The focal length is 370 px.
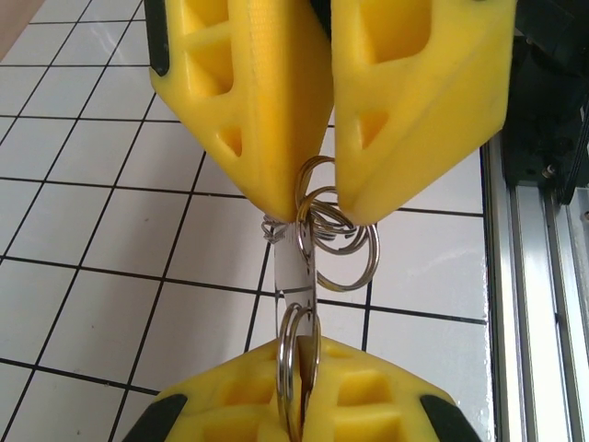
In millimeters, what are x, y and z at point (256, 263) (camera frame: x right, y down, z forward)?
(-35, 39, 353)

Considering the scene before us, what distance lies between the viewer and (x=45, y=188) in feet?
1.440

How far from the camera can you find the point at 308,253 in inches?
3.23

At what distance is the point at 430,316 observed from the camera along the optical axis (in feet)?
1.008

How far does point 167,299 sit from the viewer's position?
0.351 meters

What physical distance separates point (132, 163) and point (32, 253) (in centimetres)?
14.7

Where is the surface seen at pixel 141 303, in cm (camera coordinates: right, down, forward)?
(-14.8, 7.8, 35.3)

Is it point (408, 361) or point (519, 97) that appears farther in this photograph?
point (519, 97)

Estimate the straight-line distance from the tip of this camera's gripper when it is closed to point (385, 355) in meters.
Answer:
0.231

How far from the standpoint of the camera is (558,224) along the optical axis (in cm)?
32.5

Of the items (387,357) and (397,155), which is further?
(387,357)

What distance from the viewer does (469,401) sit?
27.5 centimetres

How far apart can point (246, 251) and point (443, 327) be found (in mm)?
190

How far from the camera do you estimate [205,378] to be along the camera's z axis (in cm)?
7.1

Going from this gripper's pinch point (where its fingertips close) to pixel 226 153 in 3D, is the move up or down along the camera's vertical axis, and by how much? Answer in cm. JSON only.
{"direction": "up", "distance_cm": 4.7}

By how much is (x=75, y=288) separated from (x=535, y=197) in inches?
18.18

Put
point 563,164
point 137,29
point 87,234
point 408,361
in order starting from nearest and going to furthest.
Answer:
point 408,361
point 563,164
point 87,234
point 137,29

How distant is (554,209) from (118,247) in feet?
1.416

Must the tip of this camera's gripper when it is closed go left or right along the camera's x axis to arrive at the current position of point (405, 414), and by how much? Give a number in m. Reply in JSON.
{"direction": "right", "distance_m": 0.017}

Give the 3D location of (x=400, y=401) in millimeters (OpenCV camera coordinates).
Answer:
(19, 31, 62)

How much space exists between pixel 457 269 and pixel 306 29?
0.289 m

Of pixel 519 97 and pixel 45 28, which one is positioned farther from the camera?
pixel 45 28

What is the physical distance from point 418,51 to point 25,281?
456 millimetres

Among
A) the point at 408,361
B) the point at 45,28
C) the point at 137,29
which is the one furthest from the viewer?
the point at 45,28

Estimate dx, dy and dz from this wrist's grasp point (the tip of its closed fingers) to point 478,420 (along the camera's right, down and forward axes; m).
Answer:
(0.137, 0.113, 0.176)

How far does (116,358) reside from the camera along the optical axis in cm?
33.3

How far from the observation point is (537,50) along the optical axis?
1.024ft
